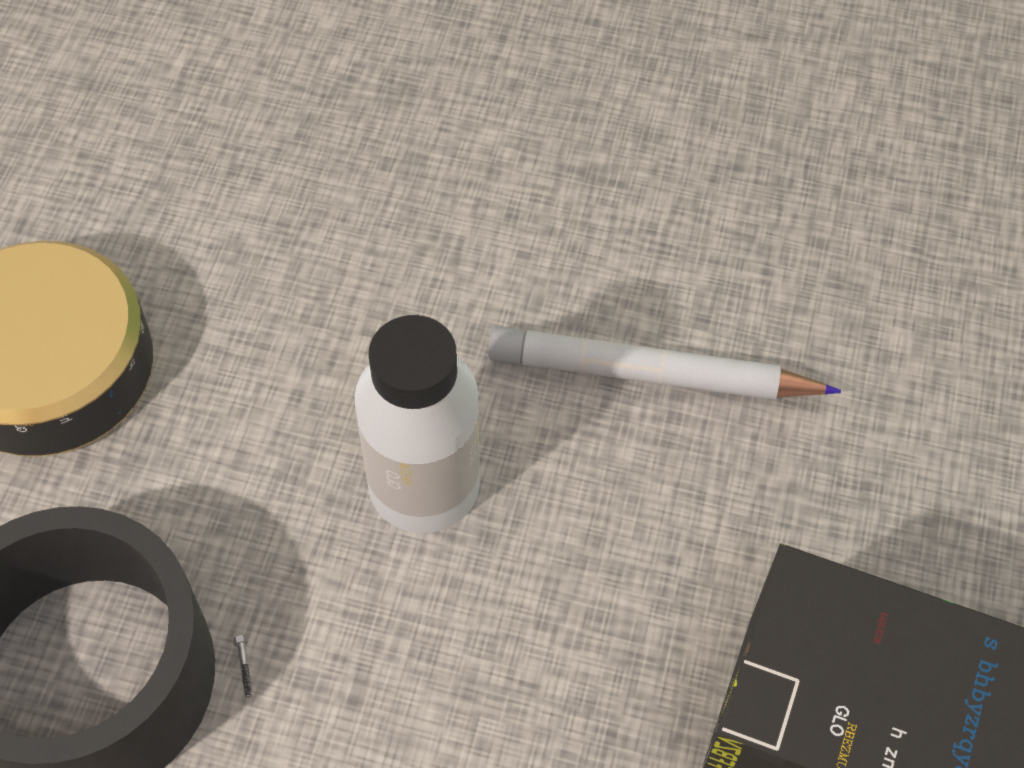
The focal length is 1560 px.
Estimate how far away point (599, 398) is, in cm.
63.5
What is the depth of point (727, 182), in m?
0.690
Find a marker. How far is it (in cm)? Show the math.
Position in the image: (650, 364)
Endpoints: (489, 342), (840, 391)
Apparent span = √((840 - 489)² + (391 - 342)²) = 354 px
Physical span ≈ 14.3 cm
Depth = focal length × physical span / apparent span = 1560 × 14.3 / 354 = 63.0 cm
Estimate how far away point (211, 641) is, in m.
0.577
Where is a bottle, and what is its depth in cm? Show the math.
Position in the image: (418, 426)
Endpoints: (358, 425), (478, 422)
Apparent span = √((478 - 358)² + (425 - 422)²) = 120 px
Physical span ≈ 4.3 cm
Depth = focal length × physical span / apparent span = 1560 × 4.3 / 120 = 55.9 cm
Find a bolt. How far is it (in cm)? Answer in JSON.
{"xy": [246, 680], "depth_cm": 57.0}
